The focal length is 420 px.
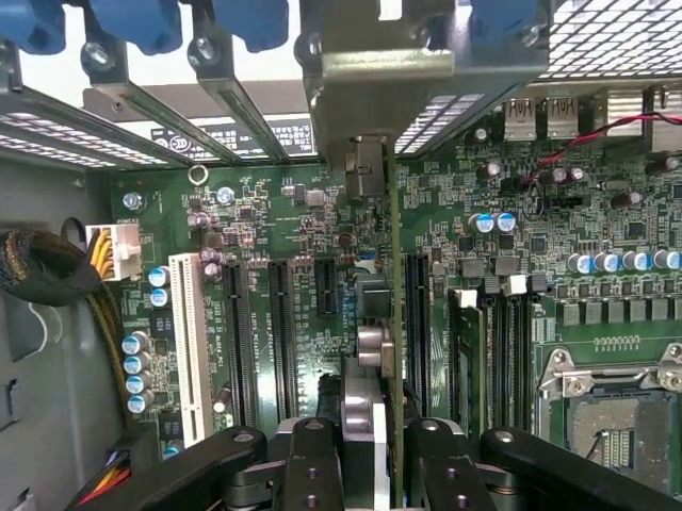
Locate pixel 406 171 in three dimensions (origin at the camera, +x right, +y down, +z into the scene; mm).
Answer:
(30, -40, 189)

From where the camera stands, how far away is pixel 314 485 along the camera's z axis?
0.078m

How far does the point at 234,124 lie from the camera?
117 millimetres

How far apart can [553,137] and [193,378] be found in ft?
0.603

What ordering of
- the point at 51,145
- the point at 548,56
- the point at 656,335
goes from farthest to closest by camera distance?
the point at 656,335, the point at 51,145, the point at 548,56

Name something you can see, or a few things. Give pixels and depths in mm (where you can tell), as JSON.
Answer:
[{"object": "processor socket", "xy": [612, 393], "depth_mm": 196}, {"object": "gpu", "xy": [393, 319]}, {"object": "green motherboard", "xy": [309, 218], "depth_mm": 189}]

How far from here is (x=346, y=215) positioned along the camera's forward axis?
0.190 m

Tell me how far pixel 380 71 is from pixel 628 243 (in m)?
0.172

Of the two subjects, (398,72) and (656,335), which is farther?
(656,335)

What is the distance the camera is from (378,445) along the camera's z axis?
104 mm

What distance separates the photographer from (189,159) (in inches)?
6.71

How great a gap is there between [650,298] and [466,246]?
89mm

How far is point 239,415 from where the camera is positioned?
193 millimetres

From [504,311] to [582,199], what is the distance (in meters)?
0.058

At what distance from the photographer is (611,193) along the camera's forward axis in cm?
19.1

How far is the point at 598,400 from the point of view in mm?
196

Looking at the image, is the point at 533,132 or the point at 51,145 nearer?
the point at 51,145

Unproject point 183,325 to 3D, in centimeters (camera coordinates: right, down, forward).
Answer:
(-6.7, 2.8, 18.0)
